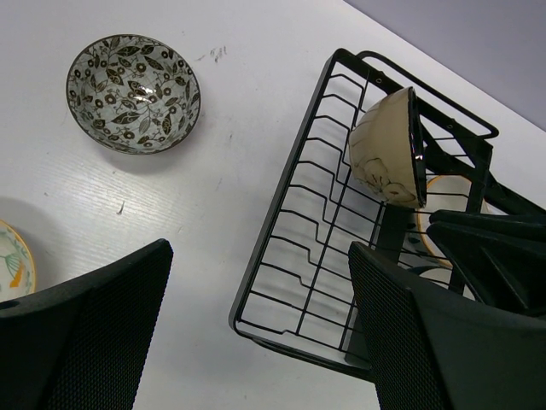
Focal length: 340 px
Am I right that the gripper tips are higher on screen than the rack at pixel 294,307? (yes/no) Yes.
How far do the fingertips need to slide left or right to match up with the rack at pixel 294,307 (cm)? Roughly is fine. Right by 3 cm.
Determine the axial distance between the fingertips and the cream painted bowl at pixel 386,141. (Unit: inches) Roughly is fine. 5 in.
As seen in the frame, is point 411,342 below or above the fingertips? Below.
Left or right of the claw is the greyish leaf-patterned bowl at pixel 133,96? Left.
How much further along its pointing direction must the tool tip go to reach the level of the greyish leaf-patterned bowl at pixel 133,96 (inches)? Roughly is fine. 9 in.
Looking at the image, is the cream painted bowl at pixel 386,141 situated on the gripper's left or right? Right.
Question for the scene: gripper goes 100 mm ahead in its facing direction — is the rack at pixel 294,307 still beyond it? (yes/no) No.
